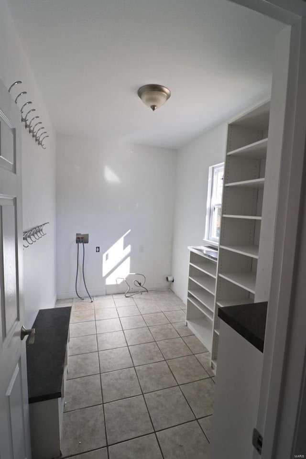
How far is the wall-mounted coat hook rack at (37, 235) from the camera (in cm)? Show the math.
Endpoints: (22, 239), (49, 223)
Real span ≈ 28.3 cm
Span in pixels = √((49 - 22)² + (239 - 223)²) = 31 px
Focal length ≈ 210 px
Depth = focal length × real span / span in pixels = 210 × 28.3 / 31 = 191.7 cm
